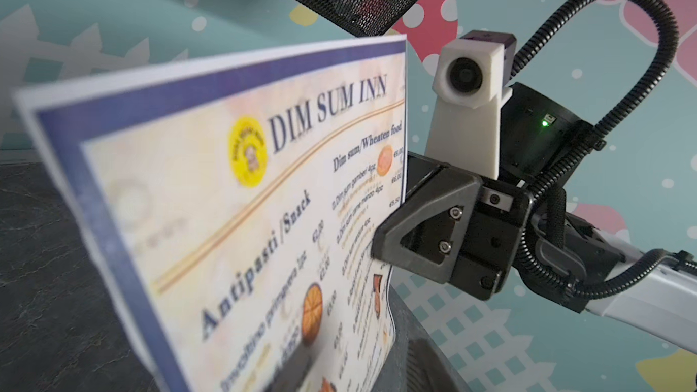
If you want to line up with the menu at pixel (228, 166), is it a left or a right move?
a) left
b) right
a) left

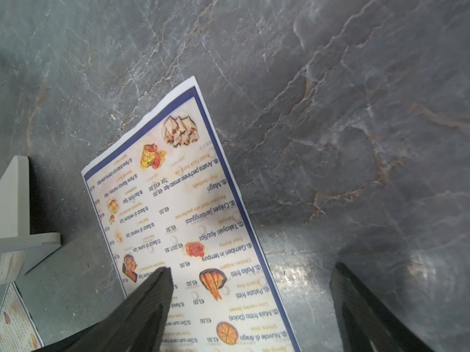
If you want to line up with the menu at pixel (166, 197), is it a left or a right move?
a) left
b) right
a) left

